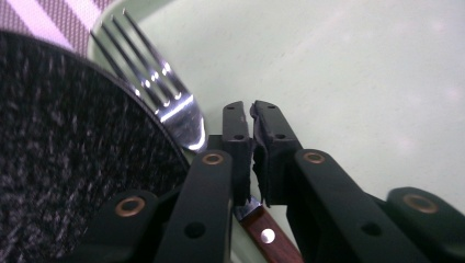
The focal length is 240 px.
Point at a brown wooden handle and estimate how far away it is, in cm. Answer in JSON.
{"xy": [280, 251], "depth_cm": 9.7}
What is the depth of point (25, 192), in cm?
9.6
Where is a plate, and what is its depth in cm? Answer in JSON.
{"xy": [354, 63], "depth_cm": 13.7}
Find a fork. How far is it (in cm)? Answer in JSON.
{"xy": [177, 111], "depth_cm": 11.9}
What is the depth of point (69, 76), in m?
0.099
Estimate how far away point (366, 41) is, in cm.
14.0
